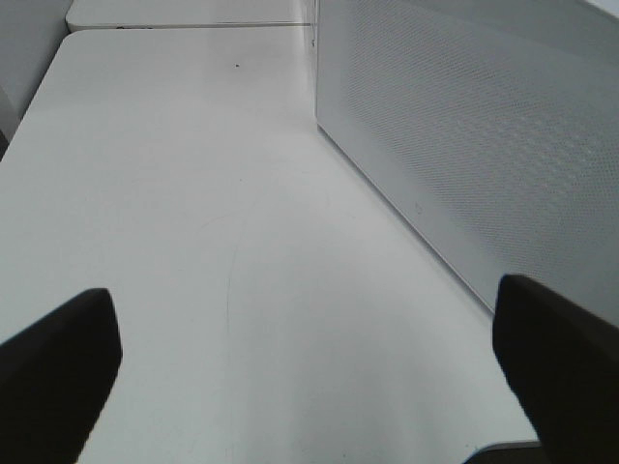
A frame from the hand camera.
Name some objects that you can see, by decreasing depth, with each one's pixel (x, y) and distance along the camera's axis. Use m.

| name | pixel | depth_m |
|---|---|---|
| gray desk divider panel | [32, 32] | 0.614 |
| gray desk divider panel | [491, 127] | 0.315 |

